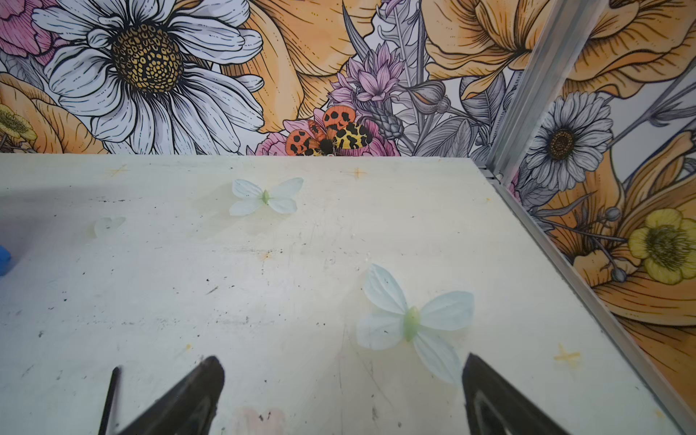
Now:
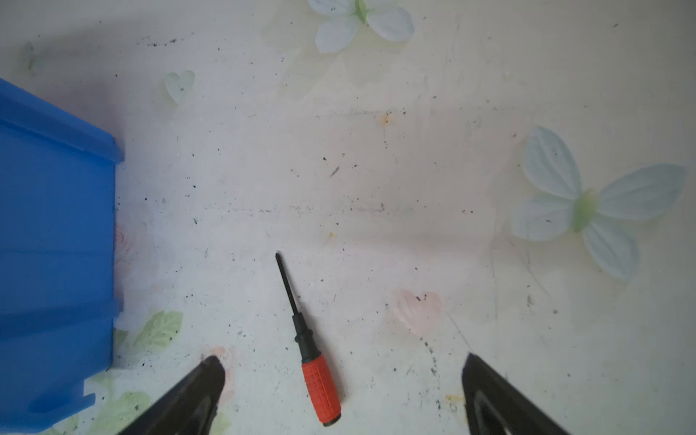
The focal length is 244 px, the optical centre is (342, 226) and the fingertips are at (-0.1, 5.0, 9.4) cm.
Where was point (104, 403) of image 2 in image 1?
out of view
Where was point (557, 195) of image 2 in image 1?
[390, 311]
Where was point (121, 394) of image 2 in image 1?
out of view
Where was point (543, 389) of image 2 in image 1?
out of view
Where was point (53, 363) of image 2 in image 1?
out of view
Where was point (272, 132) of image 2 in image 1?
[169, 259]
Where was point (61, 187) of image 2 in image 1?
out of view
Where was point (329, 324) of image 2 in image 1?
out of view
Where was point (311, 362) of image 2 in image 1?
out of view
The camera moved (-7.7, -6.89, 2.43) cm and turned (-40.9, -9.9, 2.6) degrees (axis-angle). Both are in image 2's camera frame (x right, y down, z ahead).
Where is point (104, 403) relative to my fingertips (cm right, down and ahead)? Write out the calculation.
Same point in image 1: out of view, so can't triangulate
Estimated depth ≈ 21.7 cm
Right of the camera ≈ -21.3 cm
Down from the camera ≈ 14.7 cm
From the fingertips = (right, down, depth) - fingertips = (-21.3, 14.7, 21.7) - (-0.1, 5.0, 9.4) = (-21.2, 9.7, 12.3) cm
Between the fingers? no
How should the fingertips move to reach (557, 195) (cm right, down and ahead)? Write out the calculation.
Same point in image 1: (390, 311)
Lens distortion: small
Without the rotation = (390, 311) rotated by (40.9, 9.9, -2.6) degrees = (439, 125)
Shift in x = 439 - 557 = -118 px
Pixels from centre = 439 - 342 = 97 px
Depth = (focal length · move right - pixels from centre · move ahead) / shift = (244 · (-7.7) - 97 · 2.43) / (-118) = (-1878.8 - 235.71) / (-118) = -2114.51 / (-118) = 17.9 cm
Right of the camera = (x - centre x) · depth / focal length = (557 - 342) · 17.9 / 244 = 15.8 cm
Down from the camera = (y - centre y) · depth / focal length = (195 - 226) · 17.9 / 244 = -2.3 cm
From the fingertips = (right, down, depth) - fingertips = (15.8, -2.3, 17.9) - (-0.1, 5.0, 9.4) = (15.9, -7.3, 8.5) cm
Between the fingers? no
